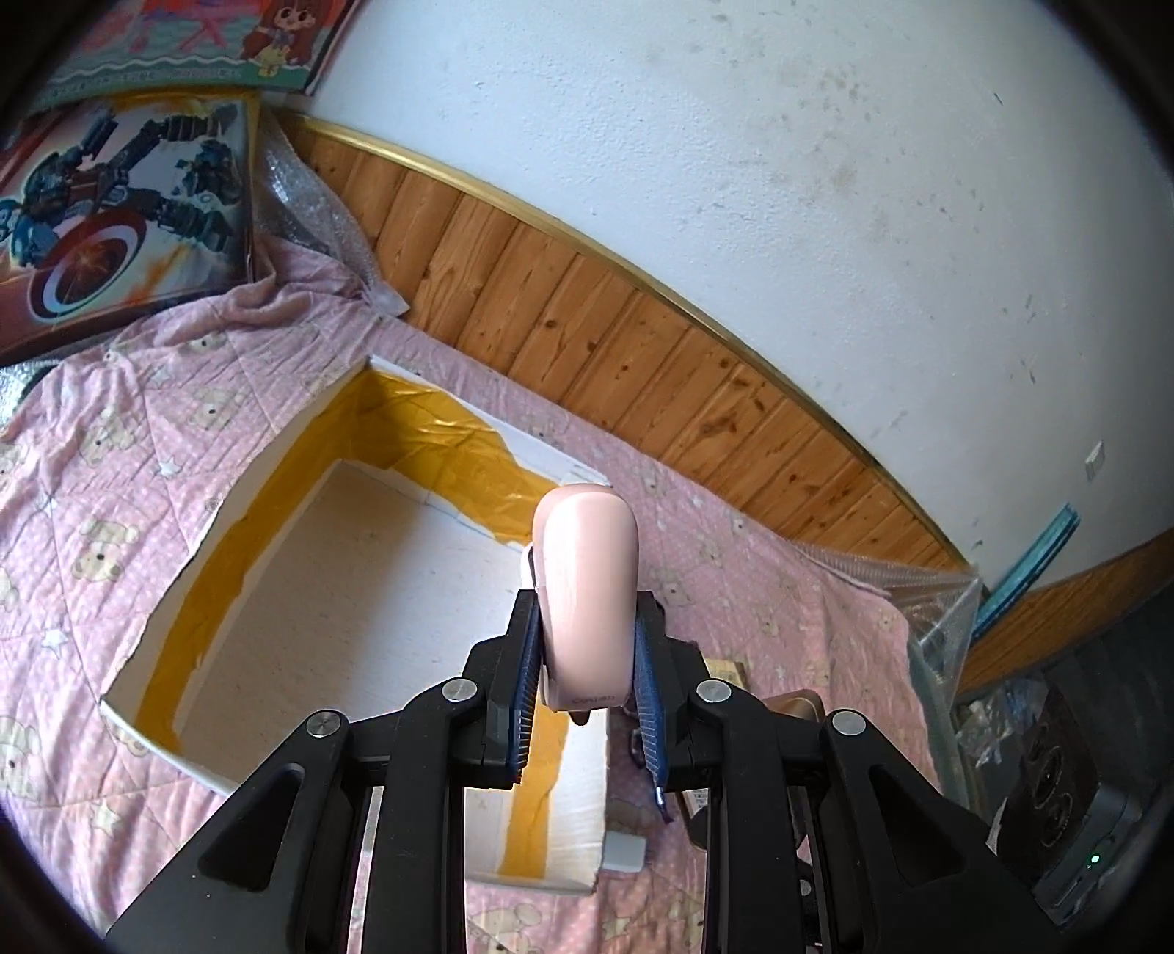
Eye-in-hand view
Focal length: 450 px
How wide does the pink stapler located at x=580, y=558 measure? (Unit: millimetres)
23 millimetres.
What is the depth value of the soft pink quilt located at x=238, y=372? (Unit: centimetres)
36.3 centimetres.
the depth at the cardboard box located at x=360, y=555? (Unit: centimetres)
33.1 centimetres.
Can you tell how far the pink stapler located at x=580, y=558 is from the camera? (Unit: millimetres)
104 millimetres.
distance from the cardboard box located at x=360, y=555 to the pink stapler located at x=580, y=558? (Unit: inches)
11.4 inches.
